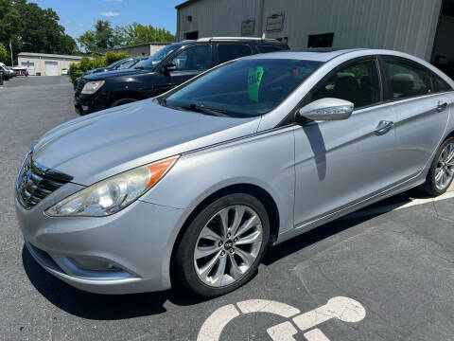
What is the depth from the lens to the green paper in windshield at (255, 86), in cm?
308.8
